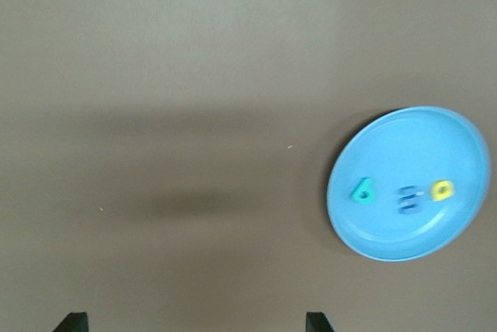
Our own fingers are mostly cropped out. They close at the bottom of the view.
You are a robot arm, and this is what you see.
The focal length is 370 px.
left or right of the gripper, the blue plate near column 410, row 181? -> right
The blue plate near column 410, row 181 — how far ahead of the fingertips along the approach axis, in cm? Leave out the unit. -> 29.3
